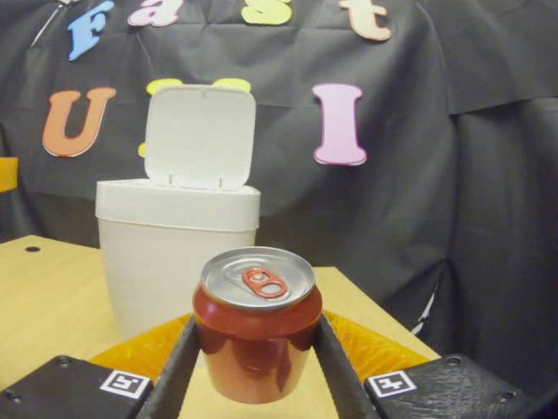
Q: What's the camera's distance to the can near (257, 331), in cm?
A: 10.0 cm
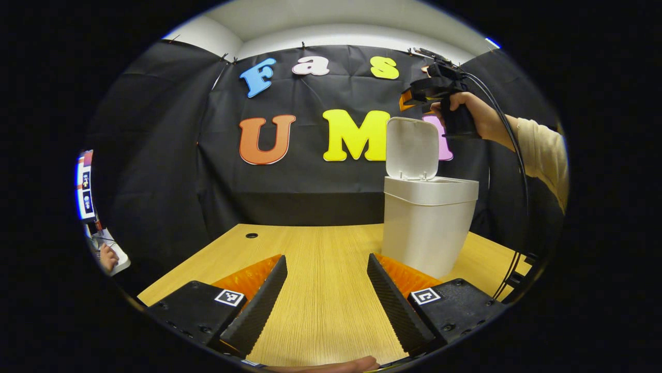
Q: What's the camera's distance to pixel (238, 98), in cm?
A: 64.0 cm
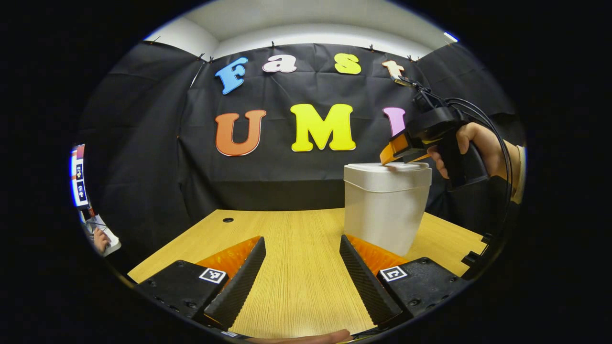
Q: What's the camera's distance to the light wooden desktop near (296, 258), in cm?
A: 36.0 cm
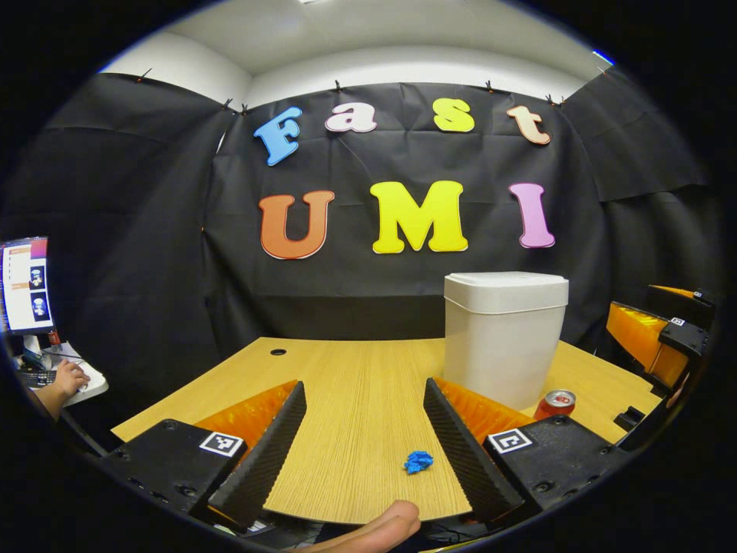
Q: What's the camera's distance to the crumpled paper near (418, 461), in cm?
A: 23.2 cm
